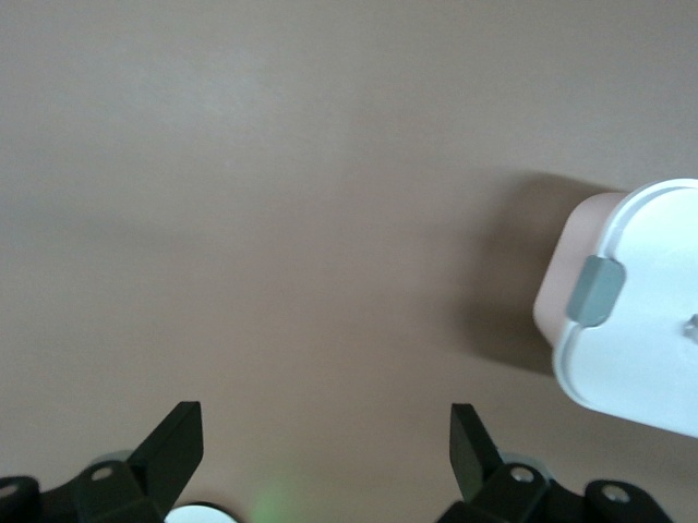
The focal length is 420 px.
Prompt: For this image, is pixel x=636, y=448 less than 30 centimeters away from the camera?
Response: No

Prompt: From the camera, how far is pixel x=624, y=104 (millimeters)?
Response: 491 millimeters

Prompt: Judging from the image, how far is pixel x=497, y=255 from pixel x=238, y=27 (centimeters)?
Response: 41.4 centimeters

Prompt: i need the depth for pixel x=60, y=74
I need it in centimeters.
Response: 50.2 centimeters

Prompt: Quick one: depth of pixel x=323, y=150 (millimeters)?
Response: 513 millimeters

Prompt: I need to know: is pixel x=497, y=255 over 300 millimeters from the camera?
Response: Yes

